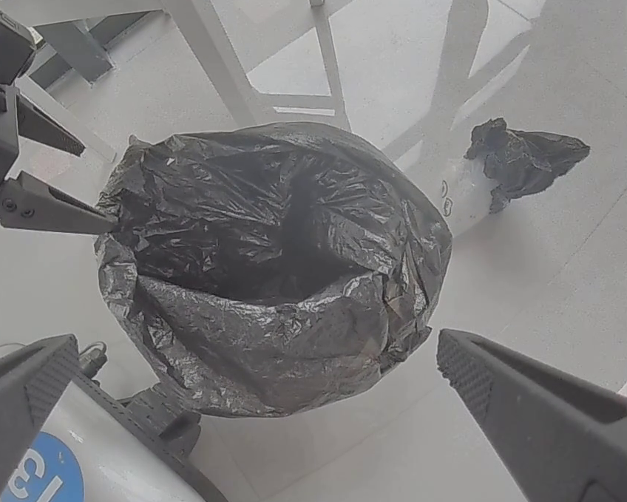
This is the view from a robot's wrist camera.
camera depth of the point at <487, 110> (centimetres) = 54
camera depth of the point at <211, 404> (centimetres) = 27
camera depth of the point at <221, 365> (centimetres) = 26
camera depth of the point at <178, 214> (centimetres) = 32
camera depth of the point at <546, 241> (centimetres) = 49
